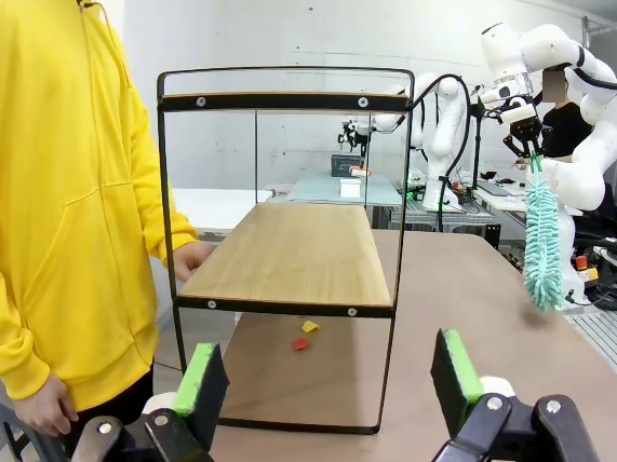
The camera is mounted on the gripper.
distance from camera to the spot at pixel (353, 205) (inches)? 27.8 in
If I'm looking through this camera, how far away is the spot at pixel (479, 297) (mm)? 709 mm
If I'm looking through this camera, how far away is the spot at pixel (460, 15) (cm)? 326.0 cm
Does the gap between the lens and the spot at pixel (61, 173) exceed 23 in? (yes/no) no
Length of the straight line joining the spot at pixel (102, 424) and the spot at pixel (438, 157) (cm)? 215.9 cm
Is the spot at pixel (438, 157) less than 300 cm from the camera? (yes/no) yes
